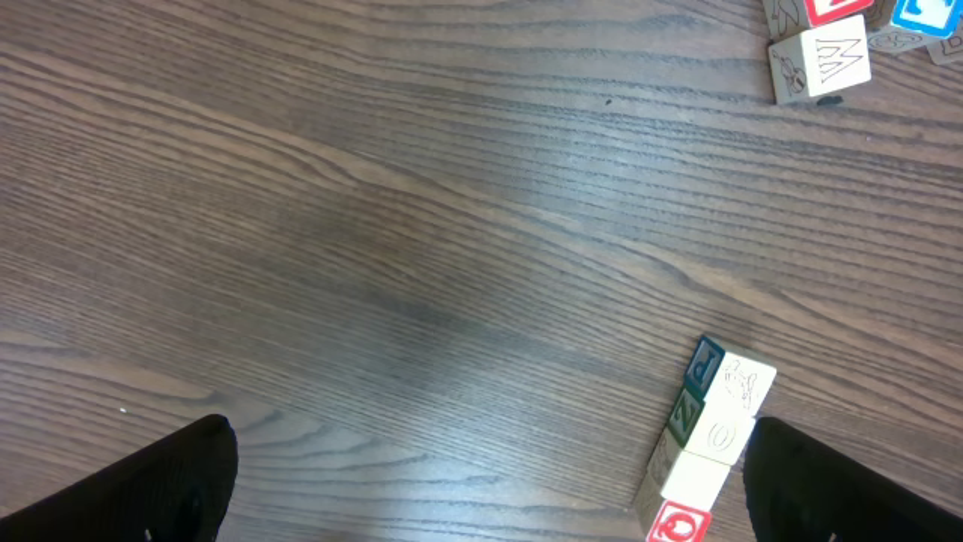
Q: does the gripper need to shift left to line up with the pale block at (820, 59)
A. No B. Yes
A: A. No
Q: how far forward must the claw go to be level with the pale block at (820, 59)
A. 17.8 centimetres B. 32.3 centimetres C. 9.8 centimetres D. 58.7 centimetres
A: A. 17.8 centimetres
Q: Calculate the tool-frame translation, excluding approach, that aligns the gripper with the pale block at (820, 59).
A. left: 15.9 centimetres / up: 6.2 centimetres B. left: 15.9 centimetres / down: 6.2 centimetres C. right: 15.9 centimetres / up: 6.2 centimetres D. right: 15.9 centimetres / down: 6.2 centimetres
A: C. right: 15.9 centimetres / up: 6.2 centimetres
